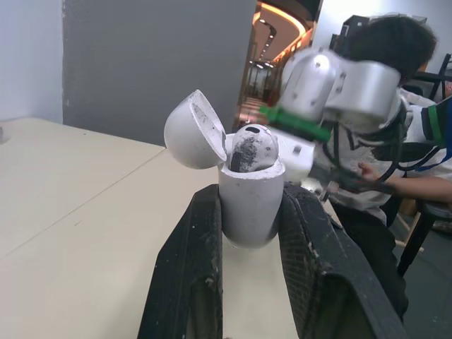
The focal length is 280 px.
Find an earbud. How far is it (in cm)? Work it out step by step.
Location: (255, 146)
Endpoints: (232, 146), (278, 152)
Apparent span = sqrt((278 - 232)^2 + (152 - 146)^2) = 46 px
Actual span: about 1.4 cm
Depth = focal length * actual span / apparent span = 280 * 1.4 / 46 = 8.5 cm
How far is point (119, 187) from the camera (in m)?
0.435
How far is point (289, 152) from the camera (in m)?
0.229
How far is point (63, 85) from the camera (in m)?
0.783
